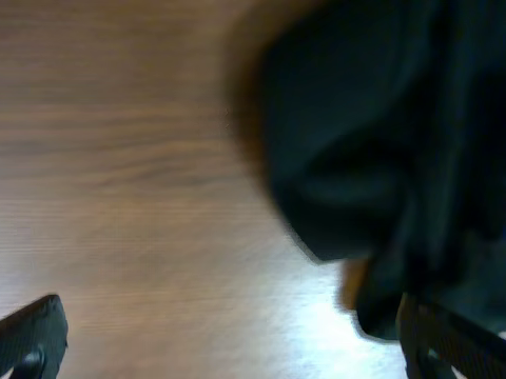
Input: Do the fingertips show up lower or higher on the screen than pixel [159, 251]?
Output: lower
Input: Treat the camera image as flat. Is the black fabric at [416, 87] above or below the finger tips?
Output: above
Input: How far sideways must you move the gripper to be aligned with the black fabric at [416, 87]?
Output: 9 cm to the right
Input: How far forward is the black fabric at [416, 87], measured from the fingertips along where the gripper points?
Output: 9 cm
